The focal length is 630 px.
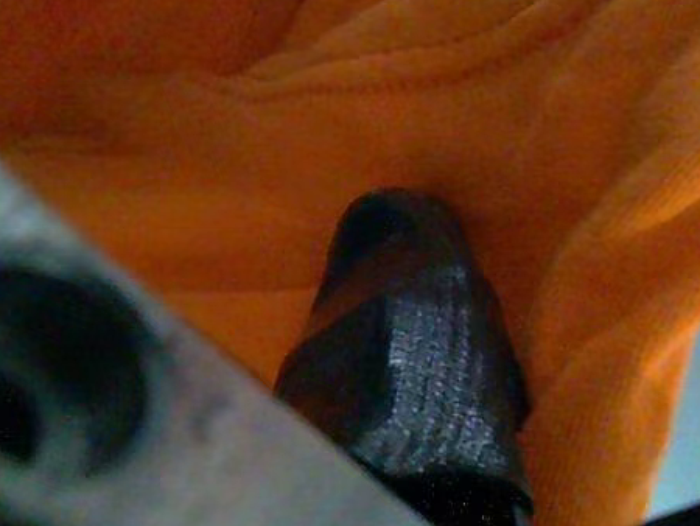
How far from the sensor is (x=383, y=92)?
0.311ft

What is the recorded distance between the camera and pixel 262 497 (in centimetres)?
5.3

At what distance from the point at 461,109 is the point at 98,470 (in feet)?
0.212

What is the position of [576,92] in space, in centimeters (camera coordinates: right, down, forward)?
(2.7, -2.0, 7.3)

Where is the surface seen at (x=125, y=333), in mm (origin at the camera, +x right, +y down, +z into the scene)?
(-17, 5, 47)

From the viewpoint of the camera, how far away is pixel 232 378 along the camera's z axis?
5.2 centimetres

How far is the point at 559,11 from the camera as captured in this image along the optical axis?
76 millimetres

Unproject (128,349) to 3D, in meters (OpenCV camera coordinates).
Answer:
(-0.016, 0.006, 0.047)

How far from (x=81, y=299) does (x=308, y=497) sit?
2.6 centimetres

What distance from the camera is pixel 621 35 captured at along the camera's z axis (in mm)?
70

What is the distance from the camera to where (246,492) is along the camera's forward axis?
52 mm

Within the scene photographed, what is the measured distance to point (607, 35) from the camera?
7.1 centimetres

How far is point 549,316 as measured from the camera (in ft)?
0.221

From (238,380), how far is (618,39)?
55 mm

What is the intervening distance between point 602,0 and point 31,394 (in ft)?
0.233

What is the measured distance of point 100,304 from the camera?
4.6 centimetres
